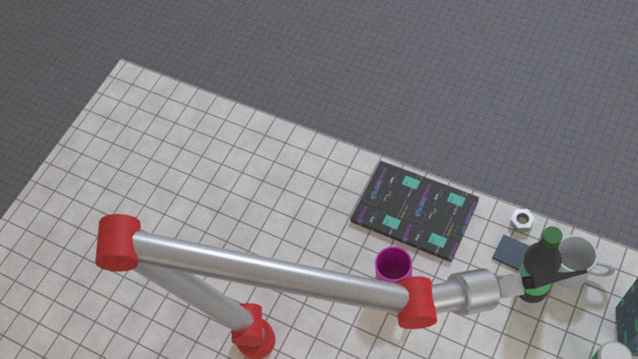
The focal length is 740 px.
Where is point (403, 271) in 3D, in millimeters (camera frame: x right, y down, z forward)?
(159, 174, 1395)

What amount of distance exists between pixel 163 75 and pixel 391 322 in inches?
30.51

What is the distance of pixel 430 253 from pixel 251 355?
38.5cm

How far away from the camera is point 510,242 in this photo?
1397 mm

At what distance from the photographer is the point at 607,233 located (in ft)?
6.699

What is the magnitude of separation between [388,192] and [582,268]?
389mm

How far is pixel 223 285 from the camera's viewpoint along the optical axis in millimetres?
1424

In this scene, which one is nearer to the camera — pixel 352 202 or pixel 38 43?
pixel 352 202

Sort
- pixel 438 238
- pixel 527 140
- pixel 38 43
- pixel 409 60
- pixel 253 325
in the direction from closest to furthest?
pixel 253 325 < pixel 438 238 < pixel 527 140 < pixel 409 60 < pixel 38 43

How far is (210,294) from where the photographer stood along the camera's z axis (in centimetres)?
113.0

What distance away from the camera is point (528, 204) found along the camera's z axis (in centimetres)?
211.0

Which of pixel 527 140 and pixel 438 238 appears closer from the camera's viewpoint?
pixel 438 238

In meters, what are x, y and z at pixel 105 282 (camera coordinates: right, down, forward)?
(-0.421, 0.202, 1.453)

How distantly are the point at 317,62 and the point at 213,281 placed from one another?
1.180 meters

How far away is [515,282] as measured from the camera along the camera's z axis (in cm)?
106.5

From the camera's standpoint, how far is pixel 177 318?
1401mm

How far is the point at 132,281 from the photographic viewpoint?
57.02 inches

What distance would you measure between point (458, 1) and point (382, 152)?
0.644m

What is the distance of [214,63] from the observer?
97.69 inches

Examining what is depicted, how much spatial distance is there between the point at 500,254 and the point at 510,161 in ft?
2.788

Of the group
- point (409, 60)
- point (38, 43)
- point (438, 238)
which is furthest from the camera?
point (38, 43)

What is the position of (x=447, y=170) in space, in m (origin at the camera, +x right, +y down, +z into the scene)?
(0.381, -0.026, 2.190)
